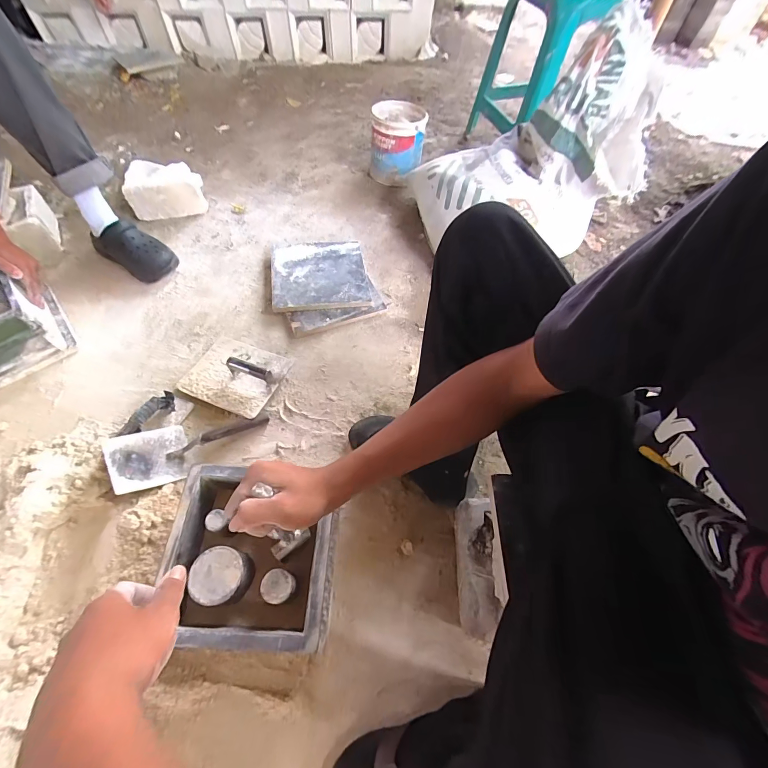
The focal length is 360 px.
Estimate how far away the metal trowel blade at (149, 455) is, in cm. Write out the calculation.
Opposite edges: (103, 459), (187, 441)
Physical size ≈ 16.1 cm
Size in the image = √((187 − 103)² + (459 − 441)²) = 86 px
Distance = focal length × physical size / size in the image = 360 × 16.1 / 86 = 67.4 cm
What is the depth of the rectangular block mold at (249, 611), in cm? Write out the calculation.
Opposite edges: (243, 466), (243, 650)
Physical size ≈ 29.2 cm
Size in the image = 650 − 466 = 184 px
Distance = focal length × physical size / size in the image = 360 × 29.2 / 184 = 57.1 cm
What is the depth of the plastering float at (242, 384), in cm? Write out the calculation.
Opposite edges: (176, 388), (292, 361)
Physical size ≈ 26.0 cm
Size in the image = √((292 − 176)² + (388 − 361)²) = 119 px
Distance = focal length × physical size / size in the image = 360 × 26.0 / 119 = 78.7 cm
